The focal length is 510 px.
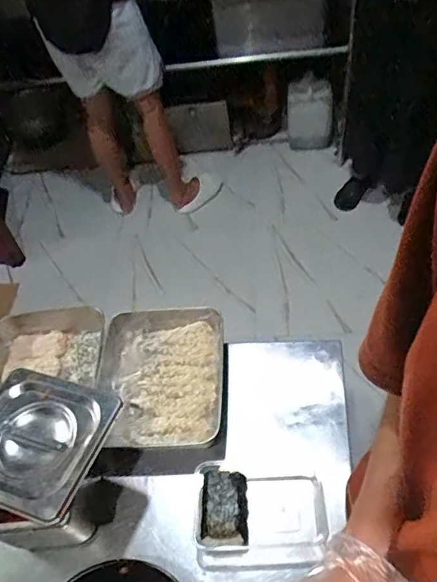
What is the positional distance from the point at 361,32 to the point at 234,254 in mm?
1153

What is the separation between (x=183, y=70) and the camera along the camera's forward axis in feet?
7.100

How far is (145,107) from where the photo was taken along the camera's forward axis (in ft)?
7.465

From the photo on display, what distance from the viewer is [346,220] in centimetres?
225.8

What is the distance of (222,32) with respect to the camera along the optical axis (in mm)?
2003

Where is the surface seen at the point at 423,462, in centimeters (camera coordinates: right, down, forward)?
(17.2, 14.4, 40.6)

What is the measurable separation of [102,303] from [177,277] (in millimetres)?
360

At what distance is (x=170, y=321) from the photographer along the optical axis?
2.856ft

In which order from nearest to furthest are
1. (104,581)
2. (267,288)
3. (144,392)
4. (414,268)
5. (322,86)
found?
(414,268) → (104,581) → (144,392) → (267,288) → (322,86)

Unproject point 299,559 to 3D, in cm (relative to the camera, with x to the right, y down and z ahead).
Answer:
(10.4, 34.4, 61.4)

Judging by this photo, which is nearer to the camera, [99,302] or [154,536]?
[154,536]

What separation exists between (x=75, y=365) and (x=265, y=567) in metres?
0.453

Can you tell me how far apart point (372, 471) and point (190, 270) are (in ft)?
5.910

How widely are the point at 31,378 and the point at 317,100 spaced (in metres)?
2.225

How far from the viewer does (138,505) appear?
0.696 metres

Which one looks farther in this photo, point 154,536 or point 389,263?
point 389,263

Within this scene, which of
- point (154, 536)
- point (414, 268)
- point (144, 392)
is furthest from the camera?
point (144, 392)

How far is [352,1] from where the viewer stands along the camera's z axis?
7.036ft

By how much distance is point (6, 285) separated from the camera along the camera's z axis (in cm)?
221.1

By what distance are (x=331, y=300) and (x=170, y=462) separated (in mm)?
1547

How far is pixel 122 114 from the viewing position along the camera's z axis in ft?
7.754

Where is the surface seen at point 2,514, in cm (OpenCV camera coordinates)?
(-24.7, 25.6, 57.3)
